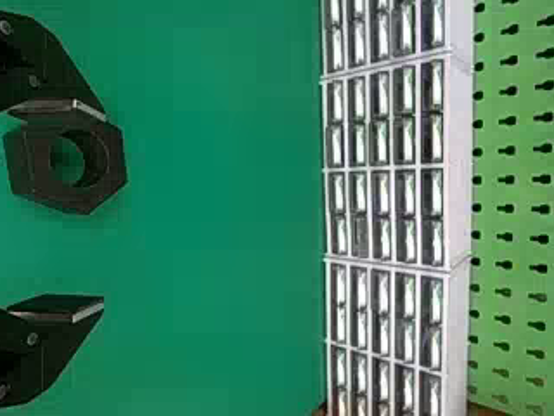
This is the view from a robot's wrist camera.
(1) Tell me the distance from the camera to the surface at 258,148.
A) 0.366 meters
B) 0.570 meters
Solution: B
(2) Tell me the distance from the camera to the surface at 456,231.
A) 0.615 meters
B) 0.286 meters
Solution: A
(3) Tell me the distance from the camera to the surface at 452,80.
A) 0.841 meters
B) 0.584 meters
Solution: B
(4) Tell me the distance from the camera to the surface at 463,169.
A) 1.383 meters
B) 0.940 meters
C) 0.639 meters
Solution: C
